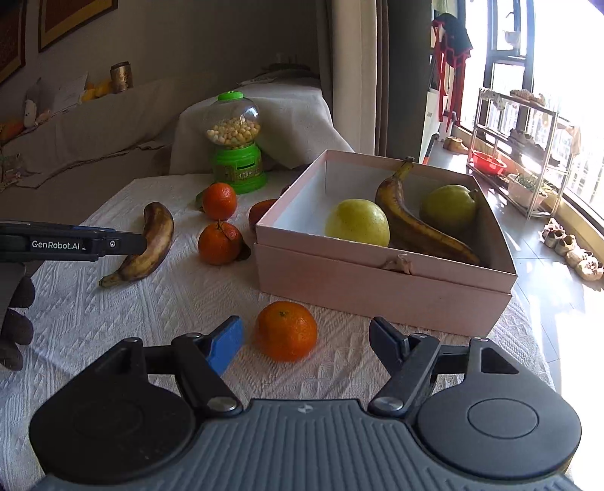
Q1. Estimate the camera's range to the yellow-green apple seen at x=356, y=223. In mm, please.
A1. 234 mm

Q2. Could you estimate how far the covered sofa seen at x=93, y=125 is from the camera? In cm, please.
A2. 91.1 cm

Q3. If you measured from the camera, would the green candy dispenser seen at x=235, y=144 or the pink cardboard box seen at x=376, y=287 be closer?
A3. the pink cardboard box

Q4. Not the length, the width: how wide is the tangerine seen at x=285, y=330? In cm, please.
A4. 4.1 cm

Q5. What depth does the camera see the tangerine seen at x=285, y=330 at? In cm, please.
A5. 17.2 cm

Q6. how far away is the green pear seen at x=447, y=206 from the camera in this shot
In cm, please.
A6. 26.1 cm

